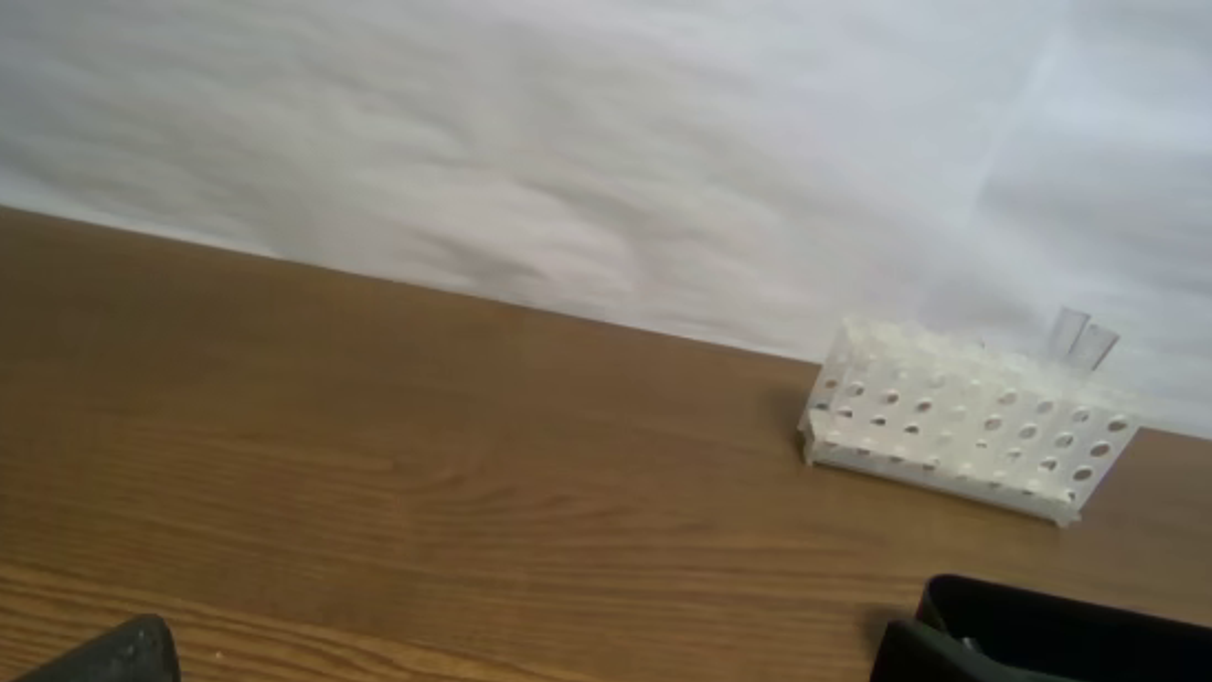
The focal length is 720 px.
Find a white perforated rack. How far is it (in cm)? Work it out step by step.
Pixel: (992, 427)
Opposite edges: (952, 493), (987, 349)
Size in pixels = √((987 - 952)² + (493 - 349)²) = 148 px
Physical size ≈ 9.7 cm
Distance from the camera = focal length × physical size / size in pixels = 720 × 9.7 / 148 = 47.2 cm
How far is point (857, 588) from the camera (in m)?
0.389
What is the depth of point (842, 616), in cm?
36.8
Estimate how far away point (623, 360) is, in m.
0.582
